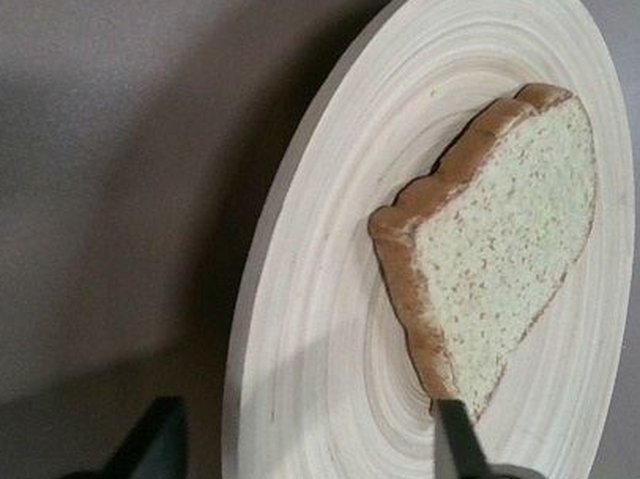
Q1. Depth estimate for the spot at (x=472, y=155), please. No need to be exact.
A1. Approximately 0.24 m.

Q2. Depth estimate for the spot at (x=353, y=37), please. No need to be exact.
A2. Approximately 0.23 m.

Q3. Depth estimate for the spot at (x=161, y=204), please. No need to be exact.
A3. Approximately 0.18 m.

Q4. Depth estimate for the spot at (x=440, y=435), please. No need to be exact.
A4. Approximately 0.15 m.

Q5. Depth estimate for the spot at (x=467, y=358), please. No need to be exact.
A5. Approximately 0.26 m.

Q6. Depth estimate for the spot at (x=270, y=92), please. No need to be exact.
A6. Approximately 0.20 m.

